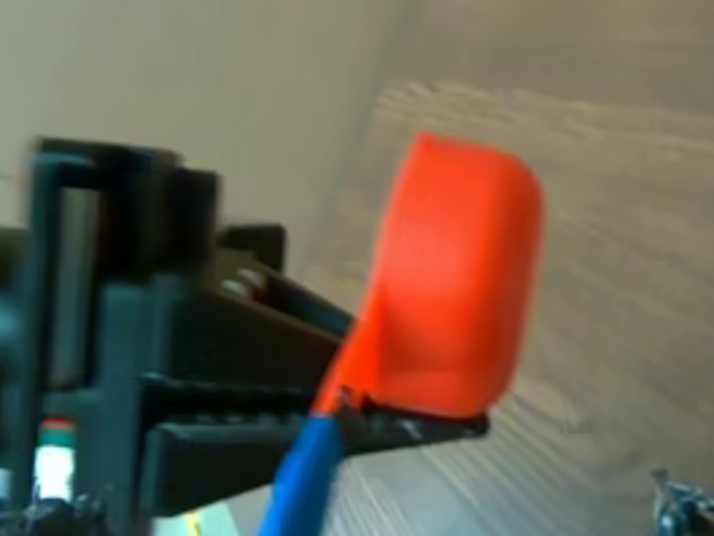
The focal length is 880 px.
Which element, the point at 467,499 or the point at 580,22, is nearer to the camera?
the point at 467,499

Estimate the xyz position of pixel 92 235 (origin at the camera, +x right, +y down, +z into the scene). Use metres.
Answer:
(-0.053, -0.007, 0.178)

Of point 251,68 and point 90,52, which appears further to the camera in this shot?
point 251,68

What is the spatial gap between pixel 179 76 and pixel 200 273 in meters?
0.591

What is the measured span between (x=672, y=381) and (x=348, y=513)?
293mm

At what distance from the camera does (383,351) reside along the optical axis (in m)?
0.176

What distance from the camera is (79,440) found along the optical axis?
177 mm

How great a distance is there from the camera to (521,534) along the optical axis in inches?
17.74

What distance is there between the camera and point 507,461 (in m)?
0.479

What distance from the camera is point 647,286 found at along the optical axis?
42.5 cm

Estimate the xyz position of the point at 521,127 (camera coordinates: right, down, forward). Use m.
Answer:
(0.110, -0.094, 0.579)

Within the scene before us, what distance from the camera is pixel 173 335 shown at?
17.3 cm

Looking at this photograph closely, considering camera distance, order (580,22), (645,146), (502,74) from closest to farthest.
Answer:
(645,146)
(580,22)
(502,74)

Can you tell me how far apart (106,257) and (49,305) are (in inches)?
0.62

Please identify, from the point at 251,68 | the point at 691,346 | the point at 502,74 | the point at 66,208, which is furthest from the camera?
the point at 251,68

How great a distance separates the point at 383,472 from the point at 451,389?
0.422m

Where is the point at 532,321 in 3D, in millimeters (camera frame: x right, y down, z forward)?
(100, 30, 498)

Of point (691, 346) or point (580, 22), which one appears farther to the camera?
point (580, 22)

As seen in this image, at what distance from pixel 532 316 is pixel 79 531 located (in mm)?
432

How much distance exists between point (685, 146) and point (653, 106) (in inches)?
1.62

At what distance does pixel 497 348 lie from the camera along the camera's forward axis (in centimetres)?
18.1

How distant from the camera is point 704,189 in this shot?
412 mm

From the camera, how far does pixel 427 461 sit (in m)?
0.551
